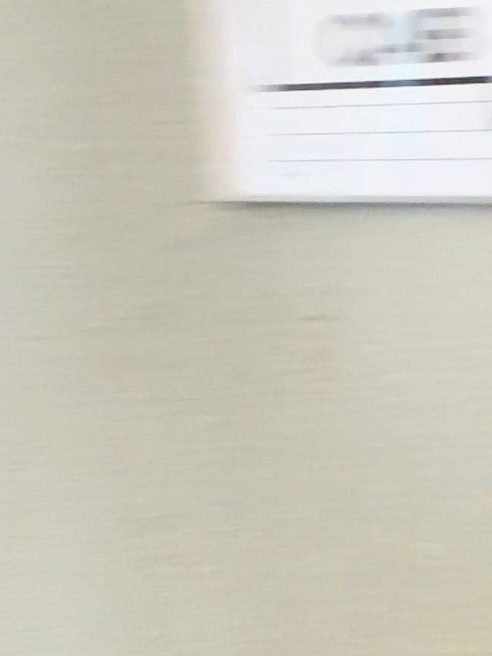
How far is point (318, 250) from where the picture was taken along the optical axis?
0.62m

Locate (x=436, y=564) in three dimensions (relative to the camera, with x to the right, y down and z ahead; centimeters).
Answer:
(10, 12, 62)

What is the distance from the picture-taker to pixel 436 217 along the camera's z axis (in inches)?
23.0

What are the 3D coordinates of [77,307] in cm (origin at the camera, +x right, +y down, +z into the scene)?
(-10, -1, 71)

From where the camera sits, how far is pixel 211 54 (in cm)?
63

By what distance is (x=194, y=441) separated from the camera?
69 centimetres

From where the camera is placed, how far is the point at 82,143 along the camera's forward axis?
2.25 ft

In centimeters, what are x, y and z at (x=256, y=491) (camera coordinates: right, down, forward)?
(1, 9, 67)

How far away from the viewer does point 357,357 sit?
2.05ft

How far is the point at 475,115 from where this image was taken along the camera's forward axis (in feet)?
1.84

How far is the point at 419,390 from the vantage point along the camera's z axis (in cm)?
61

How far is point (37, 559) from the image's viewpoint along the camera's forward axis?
0.77 metres
